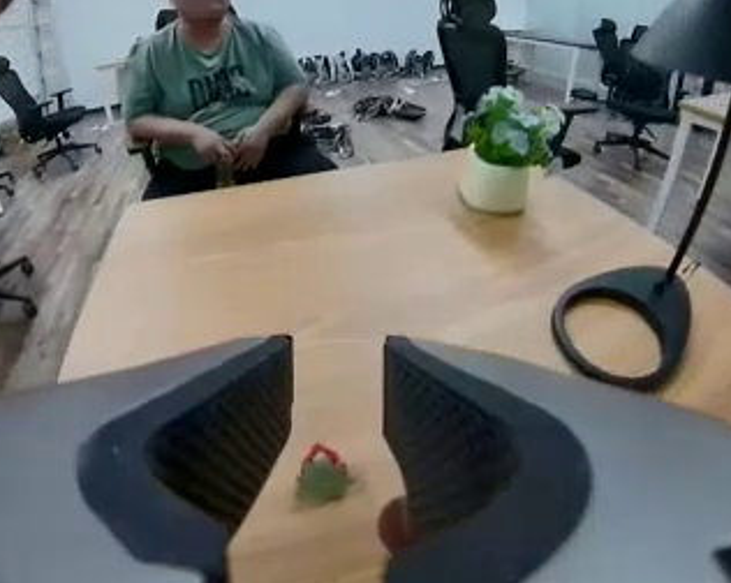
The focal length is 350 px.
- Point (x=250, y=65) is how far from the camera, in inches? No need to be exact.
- Looks like 36 in.
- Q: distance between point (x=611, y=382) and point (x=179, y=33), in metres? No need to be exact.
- It comes to 1.31 m.
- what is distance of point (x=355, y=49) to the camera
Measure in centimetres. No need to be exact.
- Estimated at 423 cm.
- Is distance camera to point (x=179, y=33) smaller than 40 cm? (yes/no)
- no
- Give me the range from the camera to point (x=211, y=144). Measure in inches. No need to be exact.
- 35 in, roughly.
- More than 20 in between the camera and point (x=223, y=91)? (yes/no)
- yes
